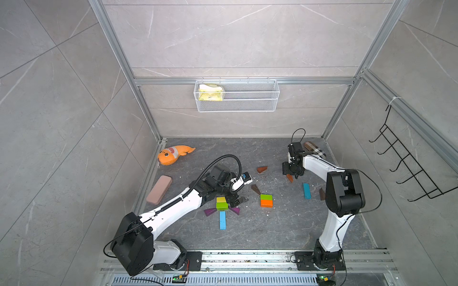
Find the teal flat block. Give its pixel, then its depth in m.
(307, 189), 0.965 m
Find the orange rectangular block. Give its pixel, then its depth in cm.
(265, 203), 89.7 cm
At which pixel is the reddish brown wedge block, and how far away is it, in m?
(260, 169), 1.040 m
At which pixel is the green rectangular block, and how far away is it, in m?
(219, 206), 0.889 m
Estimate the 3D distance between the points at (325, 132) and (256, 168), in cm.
58.6
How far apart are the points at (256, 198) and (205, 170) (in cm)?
46.0
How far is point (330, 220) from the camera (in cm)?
59.2
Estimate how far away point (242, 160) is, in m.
1.108
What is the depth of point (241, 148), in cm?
117.4
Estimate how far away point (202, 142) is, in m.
1.208
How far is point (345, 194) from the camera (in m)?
0.524
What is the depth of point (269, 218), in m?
0.874
